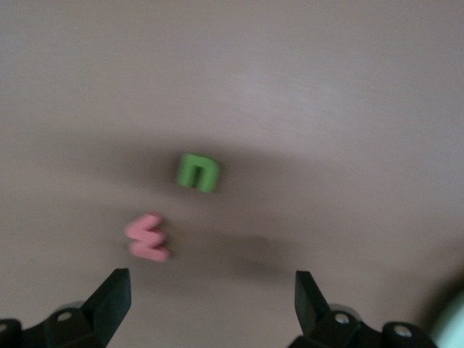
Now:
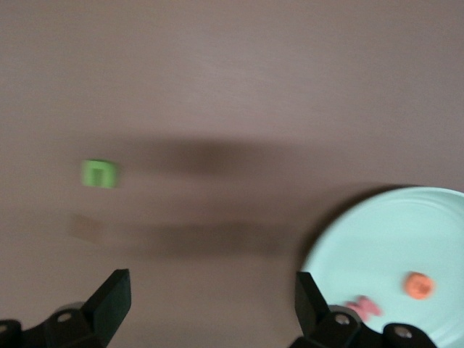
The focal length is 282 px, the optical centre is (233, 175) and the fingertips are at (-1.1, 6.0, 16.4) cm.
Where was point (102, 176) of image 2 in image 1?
[202, 176]
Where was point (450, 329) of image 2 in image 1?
out of view
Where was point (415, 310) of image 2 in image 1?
out of view
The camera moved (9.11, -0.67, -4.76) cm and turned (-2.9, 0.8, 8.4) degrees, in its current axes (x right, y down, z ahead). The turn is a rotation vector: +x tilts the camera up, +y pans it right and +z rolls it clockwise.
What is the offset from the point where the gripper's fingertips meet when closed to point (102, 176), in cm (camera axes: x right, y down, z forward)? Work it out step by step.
Same point in image 1: (202, 176)
Lens distortion: small
With the camera's turn undone = (202, 176) rotated by (2.9, -0.8, -8.4) degrees = (197, 167)
Disparity in x = 197 - 102 = 95 px
Pixels from centre = 197 - 233 = -36 px
Depth = (focal length * move right - pixels from centre * move ahead) / disparity = (282 * 9.11 - (-36) * (-4.76)) / 95 = (2569.02 - 171.36) / 95 = 2397.66 / 95 = 25.2 cm
Right of the camera = (x - centre x) * depth / focal length = (102 - 233) * 25.2 / 282 = -11.7 cm
Down from the camera = (y - centre y) * depth / focal length = (176 - 175) * 25.2 / 282 = 0.1 cm
Offset = (right, down, depth) - fingertips = (-11.7, 0.1, 25.2) - (-1.1, 6.0, 16.4) = (-10.6, -5.9, 8.8) cm
Between the fingers? no
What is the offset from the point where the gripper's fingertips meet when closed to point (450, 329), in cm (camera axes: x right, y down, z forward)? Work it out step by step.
Same point in image 1: out of view, so can't triangulate
Depth by eye ~ 27.0 cm
Right of the camera ~ 21.0 cm
Down from the camera ~ 14.9 cm
Offset = (right, down, depth) - fingertips = (21.0, 14.9, 27.0) - (-1.1, 6.0, 16.4) = (22.1, 8.9, 10.6) cm
Between the fingers? no
